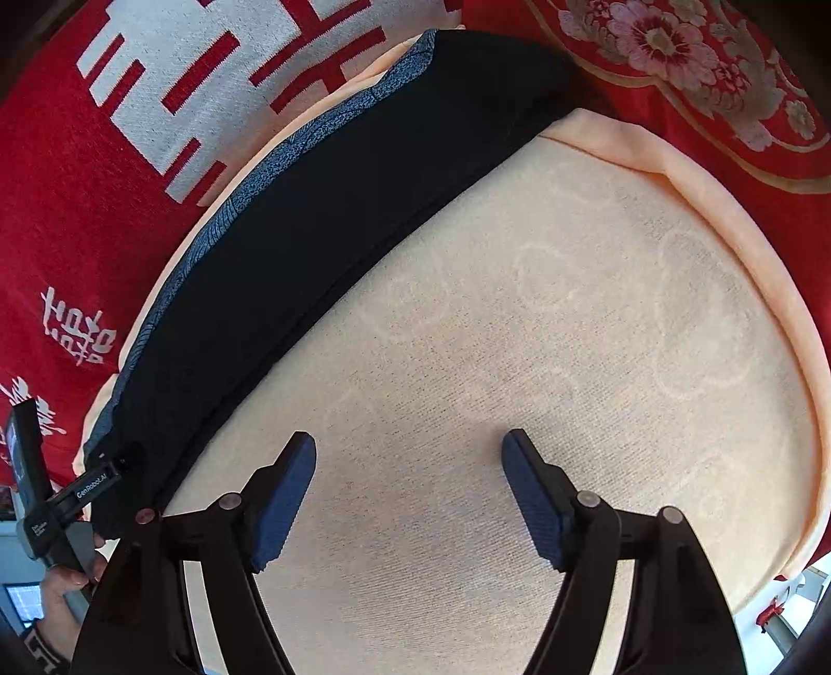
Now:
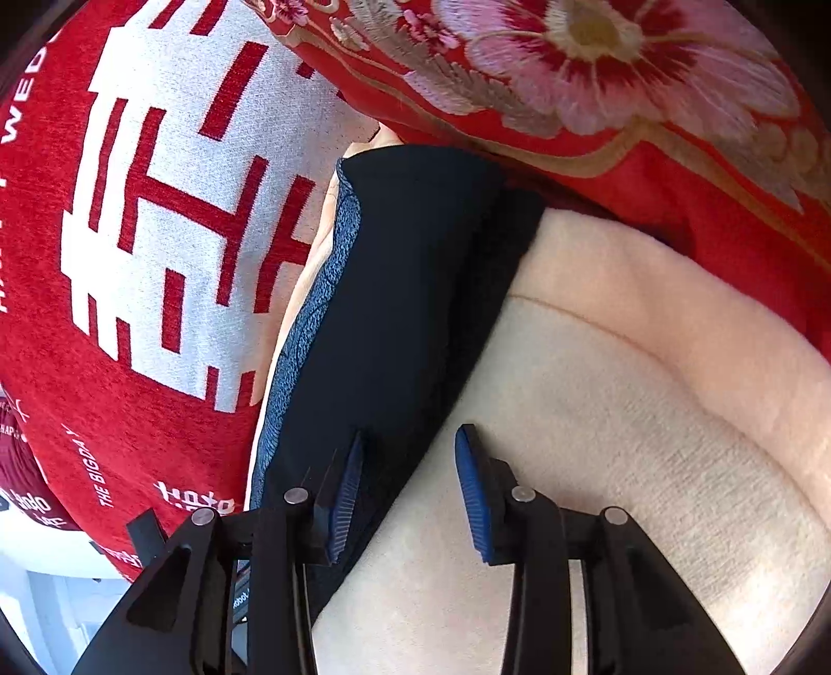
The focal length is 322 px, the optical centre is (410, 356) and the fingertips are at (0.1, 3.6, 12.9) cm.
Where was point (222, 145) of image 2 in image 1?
out of view
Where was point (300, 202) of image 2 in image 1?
[366, 46]
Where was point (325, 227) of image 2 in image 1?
[372, 70]
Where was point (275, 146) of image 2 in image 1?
out of view
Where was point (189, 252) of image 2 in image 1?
[259, 28]
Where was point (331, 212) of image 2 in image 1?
[384, 63]
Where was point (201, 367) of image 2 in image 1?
[185, 136]
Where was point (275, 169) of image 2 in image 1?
[370, 12]
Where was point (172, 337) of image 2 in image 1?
[179, 95]
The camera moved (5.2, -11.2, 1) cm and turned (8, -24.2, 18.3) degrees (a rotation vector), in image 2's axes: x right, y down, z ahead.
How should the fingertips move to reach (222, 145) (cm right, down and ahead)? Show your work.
In image 1: out of view, so can't triangulate
Depth ≈ 15.9 cm
Right of the camera ≈ -13.2 cm
Down from the camera ≈ -14.8 cm
Offset = (right, down, depth) - fingertips = (-13.2, -14.8, 15.9) - (0.1, 3.6, 12.9) = (-13.3, -18.4, 3.0) cm
Would closing now pinch that exact spot? no
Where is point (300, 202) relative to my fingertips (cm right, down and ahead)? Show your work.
In image 1: (366, 46)
Lens distortion: too large to triangulate
Depth ≈ 21.6 cm
Right of the camera ≈ -8.4 cm
Down from the camera ≈ -11.8 cm
Offset = (right, down, depth) - fingertips = (-8.4, -11.8, 21.6) - (0.1, 3.6, 12.9) = (-8.5, -15.4, 8.7) cm
Would closing now pinch that exact spot? no
